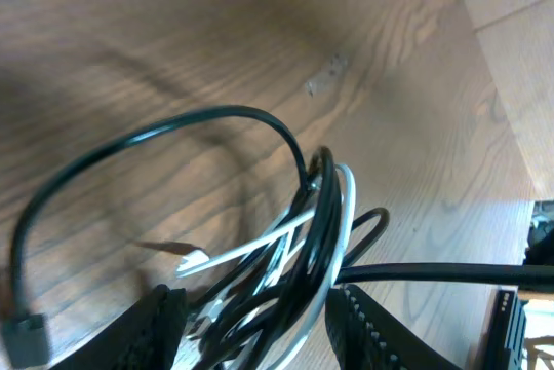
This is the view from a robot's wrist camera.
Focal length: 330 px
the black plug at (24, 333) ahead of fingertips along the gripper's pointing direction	3 cm.
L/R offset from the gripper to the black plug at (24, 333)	Left: 10 cm.
